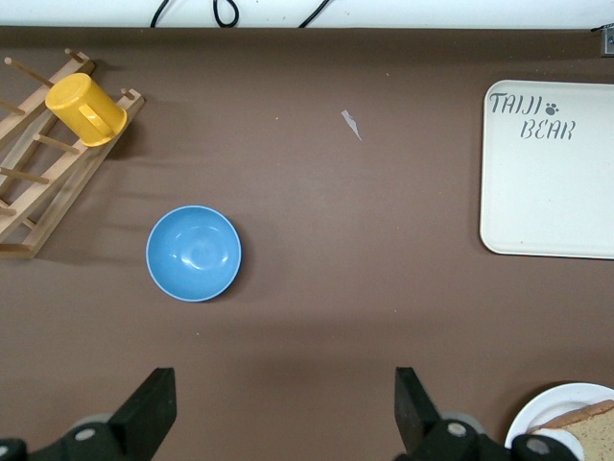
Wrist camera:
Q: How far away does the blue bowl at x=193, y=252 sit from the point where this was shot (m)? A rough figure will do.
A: approximately 0.56 metres
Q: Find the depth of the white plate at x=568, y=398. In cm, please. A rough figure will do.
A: approximately 53 centimetres
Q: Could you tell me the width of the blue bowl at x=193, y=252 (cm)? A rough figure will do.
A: approximately 13 centimetres
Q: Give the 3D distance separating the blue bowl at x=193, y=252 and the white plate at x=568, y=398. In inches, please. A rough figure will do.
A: approximately 23 inches
